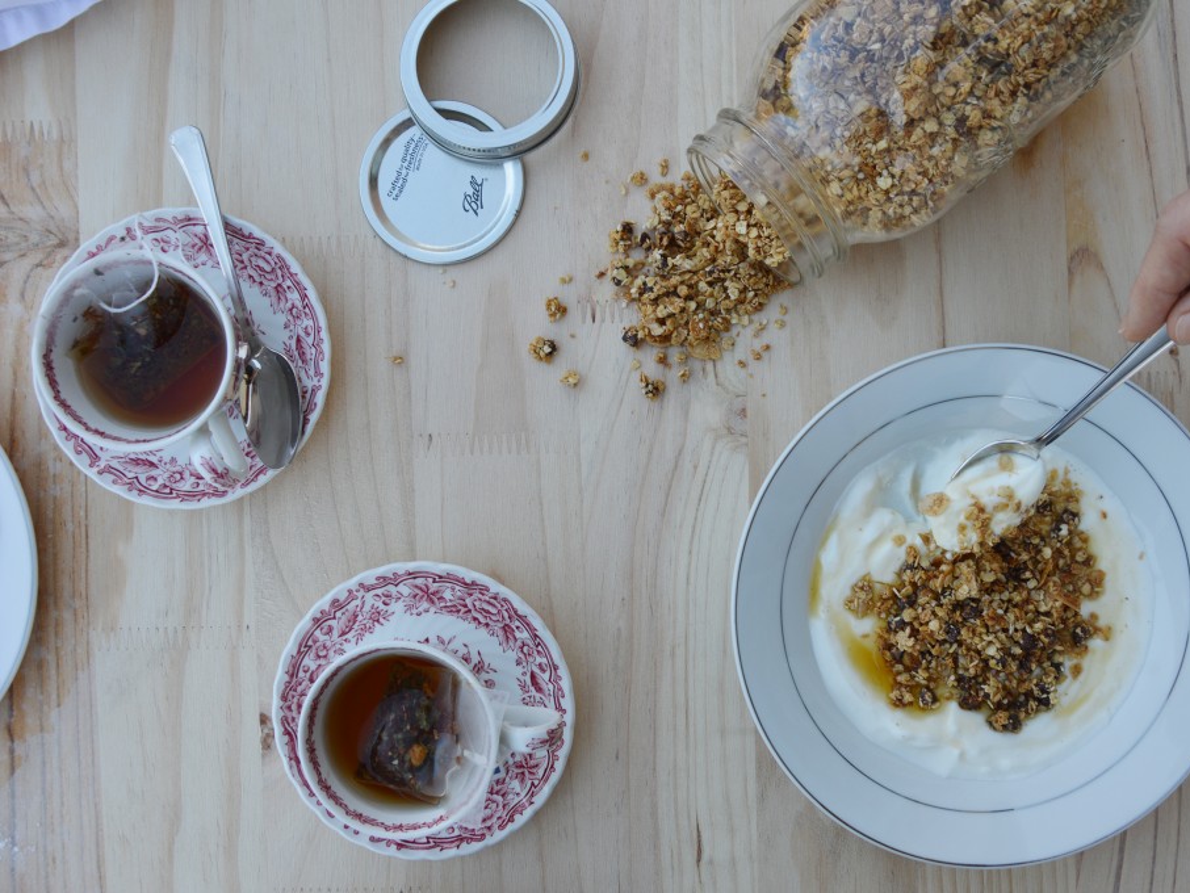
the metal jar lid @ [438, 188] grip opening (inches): 2.8
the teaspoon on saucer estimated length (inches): 5.7
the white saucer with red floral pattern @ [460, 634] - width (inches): 4.8
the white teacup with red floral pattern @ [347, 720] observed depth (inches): 20.3
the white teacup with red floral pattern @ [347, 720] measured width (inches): 2.9
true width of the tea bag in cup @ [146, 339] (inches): 2.3
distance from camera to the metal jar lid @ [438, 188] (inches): 22.7
